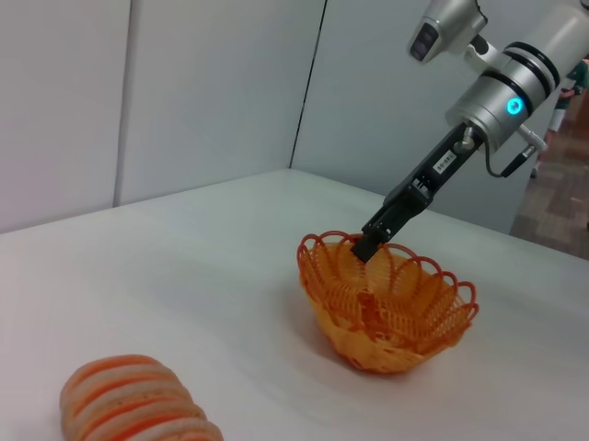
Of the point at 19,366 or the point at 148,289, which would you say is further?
the point at 148,289

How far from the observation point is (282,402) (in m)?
0.337

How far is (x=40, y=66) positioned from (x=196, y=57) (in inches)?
7.88

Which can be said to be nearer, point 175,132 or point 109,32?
point 109,32

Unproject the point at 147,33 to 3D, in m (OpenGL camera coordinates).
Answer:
(-0.137, 0.185, -0.549)

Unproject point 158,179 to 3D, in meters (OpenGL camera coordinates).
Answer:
(-0.148, 0.050, -0.643)

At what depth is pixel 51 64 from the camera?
46.8cm

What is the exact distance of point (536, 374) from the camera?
434 mm

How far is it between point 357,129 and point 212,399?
626mm

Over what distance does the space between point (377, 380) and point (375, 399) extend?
0.85 inches

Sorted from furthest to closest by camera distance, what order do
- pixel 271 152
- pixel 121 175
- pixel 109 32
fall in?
pixel 271 152 > pixel 121 175 > pixel 109 32

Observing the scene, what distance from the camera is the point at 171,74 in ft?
1.967

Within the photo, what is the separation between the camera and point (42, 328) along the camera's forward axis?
1.184 feet

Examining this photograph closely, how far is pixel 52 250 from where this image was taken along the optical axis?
469 mm

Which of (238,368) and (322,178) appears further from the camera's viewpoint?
(322,178)

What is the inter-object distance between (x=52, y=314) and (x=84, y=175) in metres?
0.198

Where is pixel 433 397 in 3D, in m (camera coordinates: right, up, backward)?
(0.097, -0.116, -0.376)

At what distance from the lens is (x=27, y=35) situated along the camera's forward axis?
1.445 ft

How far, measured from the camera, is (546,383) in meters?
0.423

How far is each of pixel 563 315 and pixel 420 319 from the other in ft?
0.684

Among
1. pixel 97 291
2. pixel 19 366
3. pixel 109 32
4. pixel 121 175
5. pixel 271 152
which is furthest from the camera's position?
pixel 271 152

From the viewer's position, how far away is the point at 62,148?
0.507 meters

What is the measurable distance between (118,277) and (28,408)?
16.3 cm
